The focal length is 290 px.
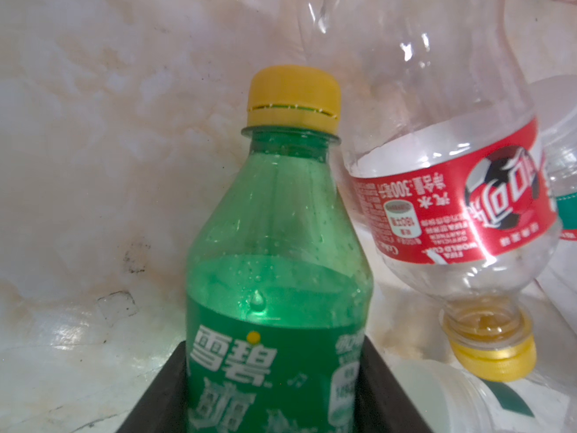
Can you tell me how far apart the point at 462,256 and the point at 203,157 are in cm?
9.6

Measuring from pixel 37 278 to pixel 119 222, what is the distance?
3.3 cm

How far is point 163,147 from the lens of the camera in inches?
4.32

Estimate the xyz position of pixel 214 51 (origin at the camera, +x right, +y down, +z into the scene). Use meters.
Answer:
(-0.030, -0.062, 0.110)

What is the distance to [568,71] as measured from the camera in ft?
0.579

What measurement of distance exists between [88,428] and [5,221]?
81mm

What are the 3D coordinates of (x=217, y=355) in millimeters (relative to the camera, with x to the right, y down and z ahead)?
(-16, 29, 67)

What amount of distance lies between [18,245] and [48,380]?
49 mm

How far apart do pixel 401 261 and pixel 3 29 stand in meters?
0.157

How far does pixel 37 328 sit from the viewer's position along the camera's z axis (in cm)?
10.5

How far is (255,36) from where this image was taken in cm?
11.5

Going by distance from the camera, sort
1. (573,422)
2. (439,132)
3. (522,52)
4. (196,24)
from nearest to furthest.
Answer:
(439,132), (196,24), (522,52), (573,422)

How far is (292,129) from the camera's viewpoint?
78mm

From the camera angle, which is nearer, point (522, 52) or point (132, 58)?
point (132, 58)

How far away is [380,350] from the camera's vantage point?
6.24 inches

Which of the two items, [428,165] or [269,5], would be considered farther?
[269,5]

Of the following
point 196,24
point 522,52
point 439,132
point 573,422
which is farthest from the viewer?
point 573,422

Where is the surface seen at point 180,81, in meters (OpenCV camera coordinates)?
(-0.042, -0.050, 0.108)

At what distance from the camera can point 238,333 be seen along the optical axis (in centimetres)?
6.5

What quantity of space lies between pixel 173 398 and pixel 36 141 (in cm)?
9.3

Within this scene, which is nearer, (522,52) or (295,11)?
(295,11)

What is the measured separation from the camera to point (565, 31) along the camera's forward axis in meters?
0.172

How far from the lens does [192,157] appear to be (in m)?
0.114
